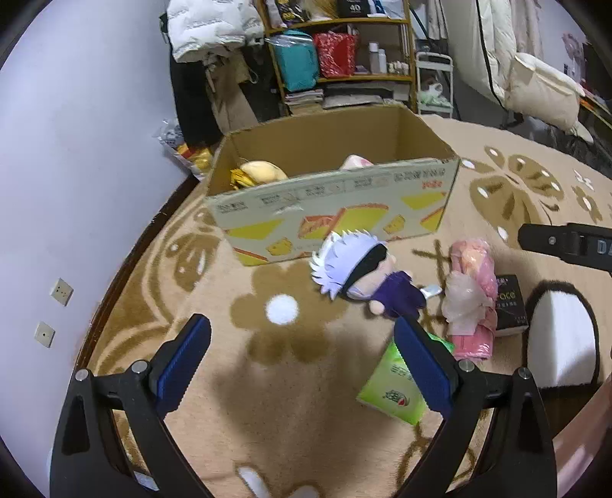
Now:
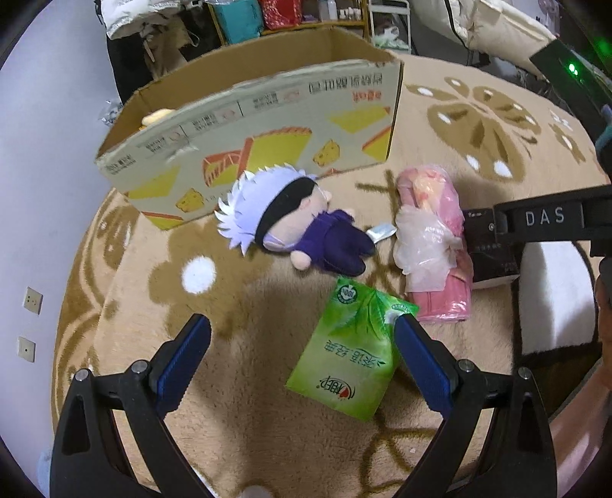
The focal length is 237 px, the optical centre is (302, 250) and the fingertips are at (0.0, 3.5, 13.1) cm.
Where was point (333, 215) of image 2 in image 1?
[399, 275]
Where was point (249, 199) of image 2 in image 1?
[340, 257]
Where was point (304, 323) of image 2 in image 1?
[374, 353]
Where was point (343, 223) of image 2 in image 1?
[406, 282]
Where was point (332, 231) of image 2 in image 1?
[399, 288]
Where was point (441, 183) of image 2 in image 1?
[483, 254]
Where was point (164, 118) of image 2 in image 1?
[284, 182]
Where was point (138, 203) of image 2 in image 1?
[234, 240]
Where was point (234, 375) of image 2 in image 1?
[311, 391]
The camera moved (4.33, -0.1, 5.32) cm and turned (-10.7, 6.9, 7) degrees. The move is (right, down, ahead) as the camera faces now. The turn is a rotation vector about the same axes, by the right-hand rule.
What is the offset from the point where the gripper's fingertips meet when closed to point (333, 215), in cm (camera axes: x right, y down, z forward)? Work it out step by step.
In image 1: (399, 275)
Lens distortion: too large to triangulate
Estimated depth ~ 16.4 cm
Right of the camera = (x - centre x) * depth / focal length = (333 - 302) * 16.4 / 237 = 2.1 cm
Down from the camera = (y - centre y) * depth / focal length = (215 - 250) * 16.4 / 237 = -2.4 cm
Offset = (right, down, depth) - fingertips = (2.1, -2.4, 16.4) - (0.0, 3.5, 13.1) = (2.1, -5.9, 3.3) cm
Is that point where the fingertips would close? no
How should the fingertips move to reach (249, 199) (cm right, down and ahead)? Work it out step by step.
In image 1: (340, 257)
Lens distortion: small
With the camera's turn undone = (340, 257) rotated by (10.7, -6.9, -7) degrees = (309, 210)
Shift in x = 309 - 249 = 60 px
Pixels from centre = 309 - 302 = 7 px
Depth = (focal length * move right - pixels from centre * move ahead) / shift = (237 * 4.33 - 7 * 5.32) / 60 = (1026.21 - 37.24) / 60 = 988.97 / 60 = 16.5 cm
Right of the camera ~ -3.9 cm
Down from the camera ~ -3.7 cm
Offset = (right, down, depth) - fingertips = (-3.9, -3.7, 16.5) - (0.0, 3.5, 13.1) = (-3.9, -7.2, 3.4) cm
Is that point where the fingertips would close? no
